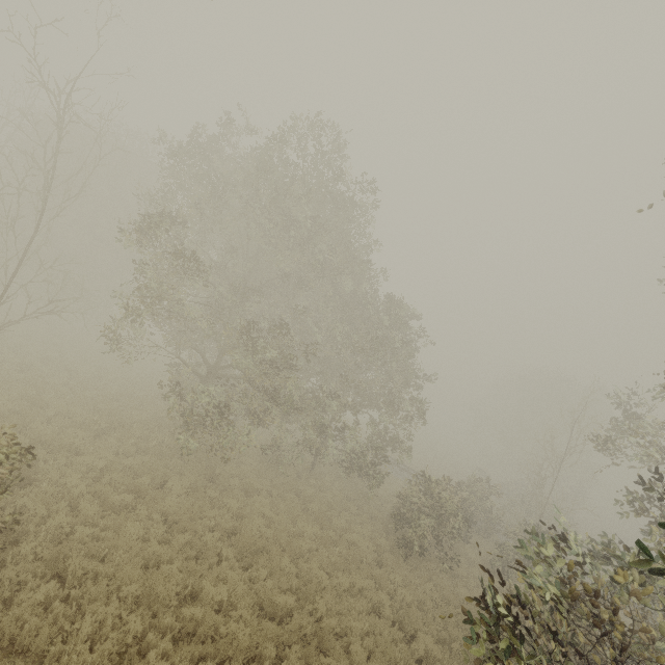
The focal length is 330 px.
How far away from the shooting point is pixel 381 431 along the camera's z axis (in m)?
19.3

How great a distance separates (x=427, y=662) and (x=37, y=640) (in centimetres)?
975

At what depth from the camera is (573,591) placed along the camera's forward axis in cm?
499

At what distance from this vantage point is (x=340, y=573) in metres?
11.0

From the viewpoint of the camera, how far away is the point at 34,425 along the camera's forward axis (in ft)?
38.9

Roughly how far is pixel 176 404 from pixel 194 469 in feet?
8.95

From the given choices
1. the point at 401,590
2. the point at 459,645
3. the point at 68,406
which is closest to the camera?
the point at 459,645

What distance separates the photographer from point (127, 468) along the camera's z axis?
12109 mm

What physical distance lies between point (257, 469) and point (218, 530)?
18.1 feet

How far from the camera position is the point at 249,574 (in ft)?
31.6

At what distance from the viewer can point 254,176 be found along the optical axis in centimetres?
1213

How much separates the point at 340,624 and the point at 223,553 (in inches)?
154

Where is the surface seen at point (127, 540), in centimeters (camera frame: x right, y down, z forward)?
(-541, 549, 876)

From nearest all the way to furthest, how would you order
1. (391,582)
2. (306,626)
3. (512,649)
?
(512,649)
(306,626)
(391,582)

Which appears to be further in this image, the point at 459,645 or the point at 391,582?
the point at 391,582

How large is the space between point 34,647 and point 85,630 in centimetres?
76

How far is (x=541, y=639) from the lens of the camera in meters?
5.29

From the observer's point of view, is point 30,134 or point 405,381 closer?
point 405,381

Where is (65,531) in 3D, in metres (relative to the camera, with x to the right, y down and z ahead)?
(-6.93, 5.17, 8.64)

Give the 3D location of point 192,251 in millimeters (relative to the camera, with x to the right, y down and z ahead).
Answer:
(-5067, -2919, 12055)

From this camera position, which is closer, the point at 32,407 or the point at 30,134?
the point at 32,407
